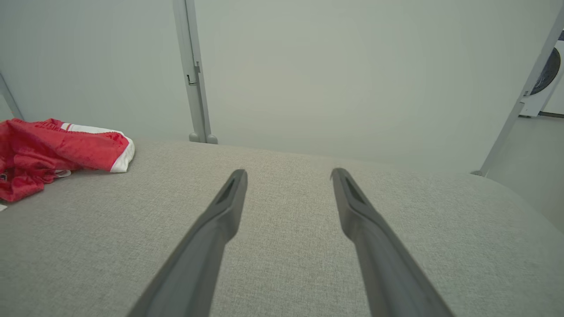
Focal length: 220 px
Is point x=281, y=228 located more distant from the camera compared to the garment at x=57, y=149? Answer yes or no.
no
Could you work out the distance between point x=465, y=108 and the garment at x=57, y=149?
around 88.0 cm
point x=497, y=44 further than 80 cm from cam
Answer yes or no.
no
